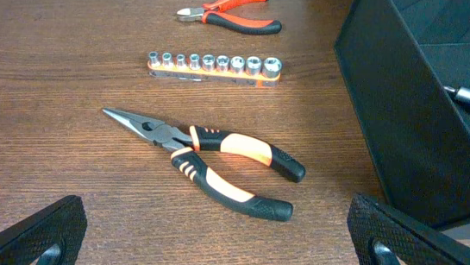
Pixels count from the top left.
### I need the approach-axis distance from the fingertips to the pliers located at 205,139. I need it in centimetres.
10.9

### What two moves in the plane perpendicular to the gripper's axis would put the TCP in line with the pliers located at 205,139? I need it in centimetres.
left 0.9; down 4.0

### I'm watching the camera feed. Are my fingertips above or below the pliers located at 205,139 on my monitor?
below

